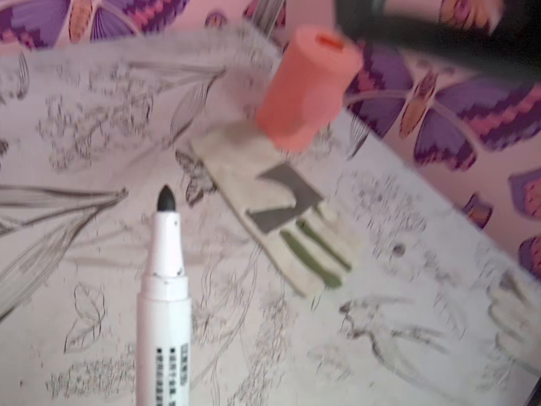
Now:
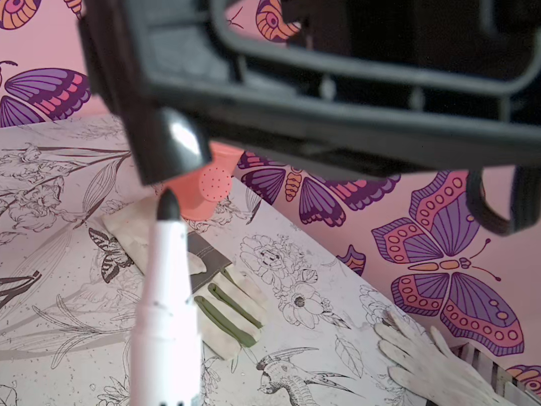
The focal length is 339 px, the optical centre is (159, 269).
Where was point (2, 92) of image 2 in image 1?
[97, 2]
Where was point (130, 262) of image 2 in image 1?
[215, 189]
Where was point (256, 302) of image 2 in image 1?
[347, 244]
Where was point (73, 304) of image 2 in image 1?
hidden
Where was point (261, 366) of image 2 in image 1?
[344, 309]
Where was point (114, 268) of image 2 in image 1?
[198, 194]
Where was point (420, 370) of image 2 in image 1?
[539, 344]
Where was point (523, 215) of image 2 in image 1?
moved
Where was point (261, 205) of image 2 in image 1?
[367, 139]
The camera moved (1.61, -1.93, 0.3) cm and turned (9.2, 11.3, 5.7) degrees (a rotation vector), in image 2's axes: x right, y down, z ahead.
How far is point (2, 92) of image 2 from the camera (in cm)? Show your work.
In image 1: (97, 2)
Lens distortion: small, but non-square pixels can throw off triangulation
Depth by eye ≈ 52.9 cm
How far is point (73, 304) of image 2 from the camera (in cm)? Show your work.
In image 1: hidden, so can't triangulate
Depth by eye ≈ 38.1 cm
